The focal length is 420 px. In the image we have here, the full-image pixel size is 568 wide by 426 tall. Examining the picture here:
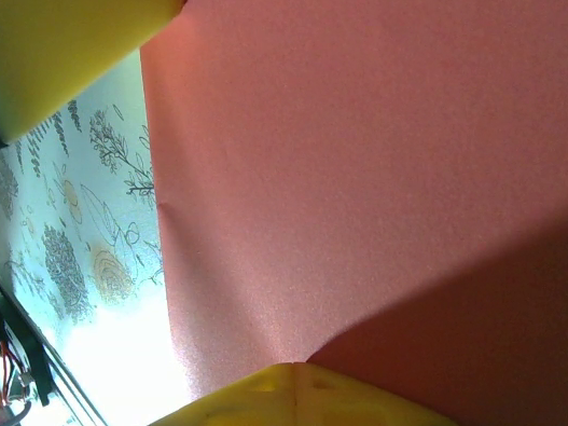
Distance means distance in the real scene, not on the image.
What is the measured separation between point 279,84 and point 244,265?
0.042m

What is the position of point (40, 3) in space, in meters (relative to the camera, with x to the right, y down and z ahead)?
(-0.035, -0.030, 0.062)

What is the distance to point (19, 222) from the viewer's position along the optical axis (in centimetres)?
23.6

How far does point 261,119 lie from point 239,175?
0.014m

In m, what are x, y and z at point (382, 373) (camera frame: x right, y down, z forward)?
(0.018, 0.029, 0.075)

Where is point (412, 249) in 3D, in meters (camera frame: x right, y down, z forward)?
(0.019, 0.006, 0.063)

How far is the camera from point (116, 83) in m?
0.112

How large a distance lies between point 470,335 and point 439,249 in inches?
0.53

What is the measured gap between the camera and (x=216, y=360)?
118 millimetres

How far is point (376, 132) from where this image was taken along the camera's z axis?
0.202 ft

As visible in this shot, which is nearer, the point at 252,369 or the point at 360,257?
the point at 360,257

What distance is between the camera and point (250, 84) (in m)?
0.077

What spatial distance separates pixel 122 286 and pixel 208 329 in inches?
2.10

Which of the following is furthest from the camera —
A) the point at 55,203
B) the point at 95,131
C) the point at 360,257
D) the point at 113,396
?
the point at 113,396

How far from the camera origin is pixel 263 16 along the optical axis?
7.0cm

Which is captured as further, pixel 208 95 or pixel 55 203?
pixel 55 203

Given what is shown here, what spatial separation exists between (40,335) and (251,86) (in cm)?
30.1

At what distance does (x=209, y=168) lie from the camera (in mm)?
94

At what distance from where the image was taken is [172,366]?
143 mm

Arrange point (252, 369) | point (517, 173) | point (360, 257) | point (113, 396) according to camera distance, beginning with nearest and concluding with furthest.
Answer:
point (517, 173) < point (360, 257) < point (252, 369) < point (113, 396)

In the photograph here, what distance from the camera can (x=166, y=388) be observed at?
153mm

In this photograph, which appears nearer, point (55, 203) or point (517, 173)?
point (517, 173)

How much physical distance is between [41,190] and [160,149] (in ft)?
0.374
